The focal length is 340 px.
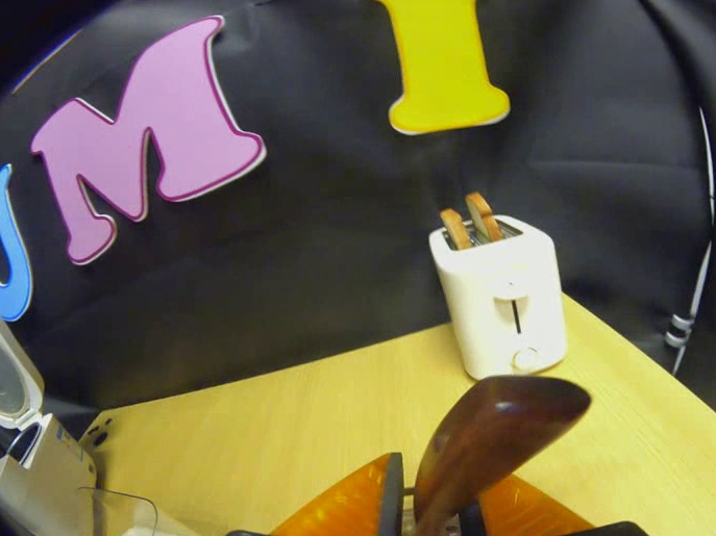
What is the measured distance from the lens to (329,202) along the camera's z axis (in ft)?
1.385

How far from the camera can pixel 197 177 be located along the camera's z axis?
0.375 metres

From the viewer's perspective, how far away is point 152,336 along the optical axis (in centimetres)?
49.2

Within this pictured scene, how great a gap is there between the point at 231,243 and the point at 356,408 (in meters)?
0.295

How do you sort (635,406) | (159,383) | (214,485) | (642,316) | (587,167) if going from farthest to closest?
(159,383), (642,316), (587,167), (214,485), (635,406)

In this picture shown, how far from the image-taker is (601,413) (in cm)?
21.7

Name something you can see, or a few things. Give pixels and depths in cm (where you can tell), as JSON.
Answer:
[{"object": "open rice cooker", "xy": [35, 470]}, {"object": "wooden spoon", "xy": [480, 452]}, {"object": "toaster", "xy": [499, 296], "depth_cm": 28.0}]

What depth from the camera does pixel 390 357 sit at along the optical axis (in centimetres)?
47.6

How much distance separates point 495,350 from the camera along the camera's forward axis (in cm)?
30.3

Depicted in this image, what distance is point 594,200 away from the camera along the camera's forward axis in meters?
0.378

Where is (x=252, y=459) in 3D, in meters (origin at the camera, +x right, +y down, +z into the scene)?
(-0.147, 0.265, 0.343)

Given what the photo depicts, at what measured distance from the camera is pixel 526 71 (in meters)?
0.321

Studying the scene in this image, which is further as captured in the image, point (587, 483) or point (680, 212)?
point (680, 212)

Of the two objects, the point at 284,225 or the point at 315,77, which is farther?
the point at 284,225

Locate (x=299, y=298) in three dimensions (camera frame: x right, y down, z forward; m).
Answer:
(-0.087, 0.049, 0.488)

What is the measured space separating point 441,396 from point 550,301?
0.570ft

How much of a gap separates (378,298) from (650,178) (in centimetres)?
46.3

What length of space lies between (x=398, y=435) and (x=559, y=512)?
0.879 feet
